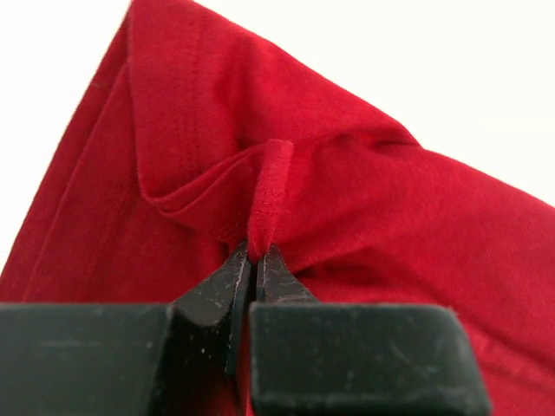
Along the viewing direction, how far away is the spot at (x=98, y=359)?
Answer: around 0.031 metres
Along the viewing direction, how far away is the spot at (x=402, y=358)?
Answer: around 0.031 metres
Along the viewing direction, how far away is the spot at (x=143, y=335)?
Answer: around 0.033 metres
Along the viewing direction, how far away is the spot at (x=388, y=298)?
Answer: around 0.158 metres
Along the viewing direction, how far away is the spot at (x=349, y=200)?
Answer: around 0.151 metres
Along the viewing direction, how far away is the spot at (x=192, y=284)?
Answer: around 0.150 metres
